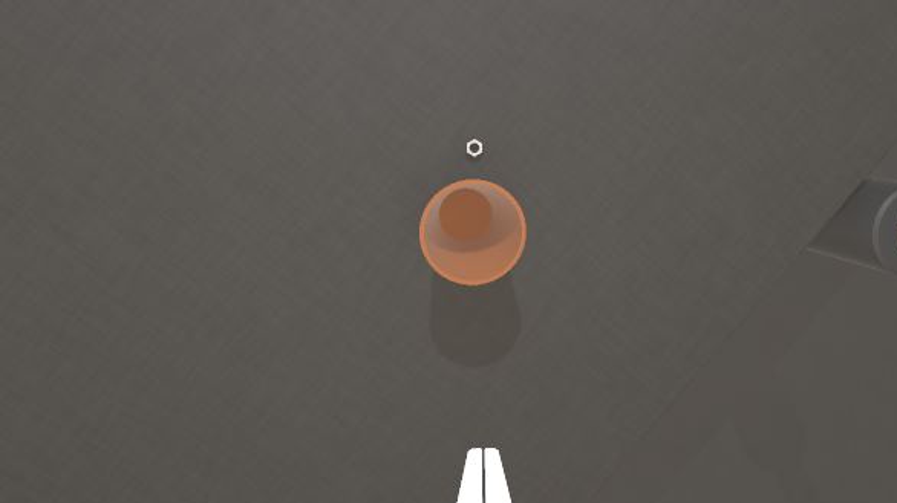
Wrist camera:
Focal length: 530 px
1. relative position of the cup at <472, 231> wrt fingertips in gripper coords
In millimeters, please. Answer in JSON. Use signs: + is left and up and forward.
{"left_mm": 7, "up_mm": 7, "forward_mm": 330}
2. relative position of the spot at pixel <547, 141> wrt fingertips in gripper coords
In millimeters, please. Answer in JSON. Count left and up and forward as positive.
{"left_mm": -59, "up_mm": 85, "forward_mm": 339}
3. relative position of the spot at pixel <372, 207> wrt fingertips in gripper coords
In millimeters, please. Answer in JSON. Count left and up and forward as positive.
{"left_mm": 92, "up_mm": 29, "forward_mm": 327}
4. how much left or right till im lined up with the spot at pixel <314, 401>
In millimeters, please. Answer in JSON. Count left as positive.
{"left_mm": 147}
5. please estimate depth for the spot at pixel <314, 401>
In millimeters, please. Answer in JSON.
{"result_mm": 473}
